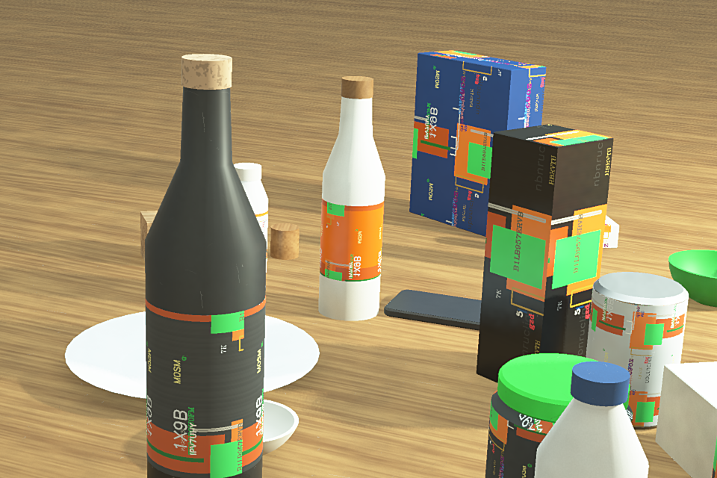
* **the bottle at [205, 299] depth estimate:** 72.9 cm
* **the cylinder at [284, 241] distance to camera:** 134.6 cm
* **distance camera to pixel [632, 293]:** 93.4 cm
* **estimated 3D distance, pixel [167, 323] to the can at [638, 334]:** 38.3 cm
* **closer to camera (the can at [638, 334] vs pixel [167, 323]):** Pixel [167, 323]
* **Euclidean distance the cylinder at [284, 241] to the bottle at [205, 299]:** 61.8 cm
